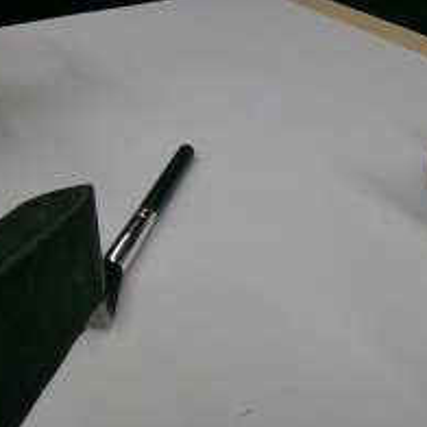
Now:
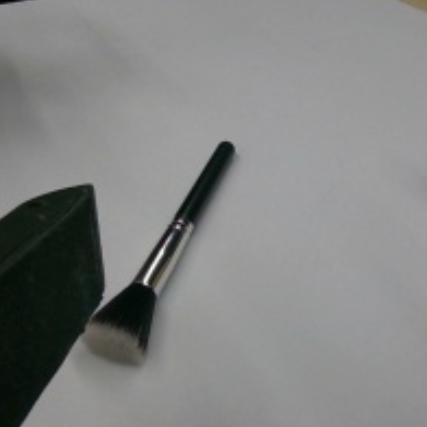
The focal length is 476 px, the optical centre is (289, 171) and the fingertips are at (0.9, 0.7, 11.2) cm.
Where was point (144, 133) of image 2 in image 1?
[112, 141]
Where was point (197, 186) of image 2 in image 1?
[159, 182]
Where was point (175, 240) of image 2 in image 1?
[139, 226]
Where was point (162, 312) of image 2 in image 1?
[128, 285]
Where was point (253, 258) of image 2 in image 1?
[210, 240]
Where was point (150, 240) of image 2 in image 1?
[117, 226]
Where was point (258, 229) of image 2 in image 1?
[214, 217]
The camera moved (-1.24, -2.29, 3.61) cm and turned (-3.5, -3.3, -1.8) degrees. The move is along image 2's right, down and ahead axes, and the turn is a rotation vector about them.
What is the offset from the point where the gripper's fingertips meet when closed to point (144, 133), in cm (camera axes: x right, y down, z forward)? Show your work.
In image 1: (112, 141)
Lens distortion: small
Corrected for the turn = (112, 141) rotated by (3.5, 3.3, 1.8) degrees = (143, 107)
Parallax in y = 107 − 133 = -26 px
Pixels from centre = 107 − 171 = -64 px
Depth = (focal length × move down − pixels from centre × move ahead) ÷ parallax = (476 × (-2.29) − (-64) × 3.61) ÷ (-26) = (-1090.04 − (-231.04)) ÷ (-26) = -859 ÷ (-26) = 33.0 cm
Right of the camera = (x − centre x) × depth ÷ focal length = (144 − 289) × 33.0 ÷ 476 = -10.1 cm
Down from the camera = (y − centre y) × depth ÷ focal length = (133 − 171) × 33.0 ÷ 476 = -2.6 cm
From the fingertips = (right, down, depth) − fingertips = (-10.1, -2.6, 33.0) − (0.9, 0.7, 11.2) = (-11.0, -3.3, 21.8) cm
Would the fingertips close on that exact spot? no
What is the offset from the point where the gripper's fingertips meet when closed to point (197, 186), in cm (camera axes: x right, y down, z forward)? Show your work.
In image 1: (159, 182)
Lens distortion: small
Corrected for the turn = (159, 182) rotated by (3.5, 3.3, 1.8) degrees = (188, 149)
Parallax in y = 149 − 186 = -37 px
Pixels from centre = 149 − 171 = -22 px
Depth = (focal length × move down − pixels from centre × move ahead) ÷ parallax = (476 × (-2.29) − (-22) × 3.61) ÷ (-37) = (-1090.04 − (-79.42)) ÷ (-37) = -1010.62 ÷ (-37) = 27.3 cm
Right of the camera = (x − centre x) × depth ÷ focal length = (197 − 289) × 27.3 ÷ 476 = -5.3 cm
Down from the camera = (y − centre y) × depth ÷ focal length = (186 − 171) × 27.3 ÷ 476 = 0.9 cm
From the fingertips = (right, down, depth) − fingertips = (-5.3, 0.9, 27.3) − (0.9, 0.7, 11.2) = (-6.2, 0.2, 16.1) cm
Would the fingertips close on that exact spot? no
